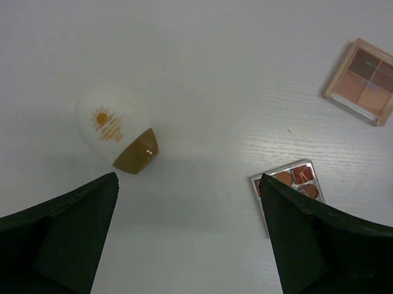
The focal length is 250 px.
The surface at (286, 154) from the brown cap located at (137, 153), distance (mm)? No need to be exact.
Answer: 153 millimeters.
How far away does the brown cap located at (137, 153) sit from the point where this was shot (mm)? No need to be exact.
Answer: 246 millimeters.
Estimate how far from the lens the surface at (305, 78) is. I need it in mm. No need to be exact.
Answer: 260 millimeters.
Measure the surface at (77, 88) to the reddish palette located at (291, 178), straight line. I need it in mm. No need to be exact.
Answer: 251 millimeters.
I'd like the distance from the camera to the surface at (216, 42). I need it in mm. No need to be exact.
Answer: 265 millimeters.
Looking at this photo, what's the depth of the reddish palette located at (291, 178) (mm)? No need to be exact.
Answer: 258 millimeters.
